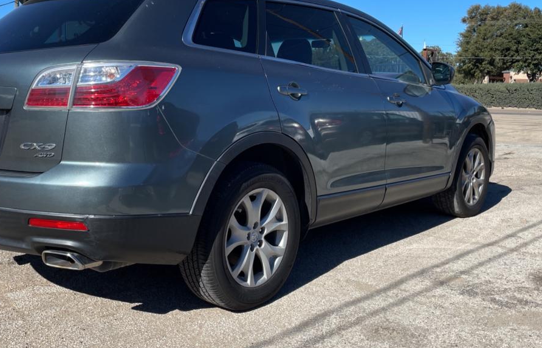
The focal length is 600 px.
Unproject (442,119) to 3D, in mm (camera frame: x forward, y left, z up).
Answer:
(5141, -1450, 465)

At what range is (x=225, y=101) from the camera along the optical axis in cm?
308

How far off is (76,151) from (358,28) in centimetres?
270

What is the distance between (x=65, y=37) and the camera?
3.03 m

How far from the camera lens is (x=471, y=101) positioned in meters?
5.86

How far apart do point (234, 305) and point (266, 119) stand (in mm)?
1024

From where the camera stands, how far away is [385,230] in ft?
17.7

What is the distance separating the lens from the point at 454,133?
5.33 m

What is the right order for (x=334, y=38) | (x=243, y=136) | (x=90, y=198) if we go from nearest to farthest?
(x=90, y=198), (x=243, y=136), (x=334, y=38)

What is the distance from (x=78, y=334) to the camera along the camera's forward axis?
3.01m

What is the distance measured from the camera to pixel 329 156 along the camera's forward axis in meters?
3.77

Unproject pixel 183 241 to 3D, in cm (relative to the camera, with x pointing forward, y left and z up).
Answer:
(294, 43, -33)

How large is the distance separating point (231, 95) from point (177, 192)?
0.63m

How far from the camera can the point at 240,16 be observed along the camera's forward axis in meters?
3.58

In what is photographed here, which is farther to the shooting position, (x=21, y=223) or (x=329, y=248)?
(x=329, y=248)

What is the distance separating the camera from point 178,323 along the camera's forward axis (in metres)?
3.21

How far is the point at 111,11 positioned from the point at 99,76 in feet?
1.87

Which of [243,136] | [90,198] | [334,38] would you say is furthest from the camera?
[334,38]

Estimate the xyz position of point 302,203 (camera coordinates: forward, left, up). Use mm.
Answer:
(3737, -196, -179)

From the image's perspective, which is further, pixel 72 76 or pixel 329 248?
pixel 329 248

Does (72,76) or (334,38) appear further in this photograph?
(334,38)

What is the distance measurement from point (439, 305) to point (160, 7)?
231 cm

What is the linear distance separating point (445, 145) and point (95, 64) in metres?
3.37
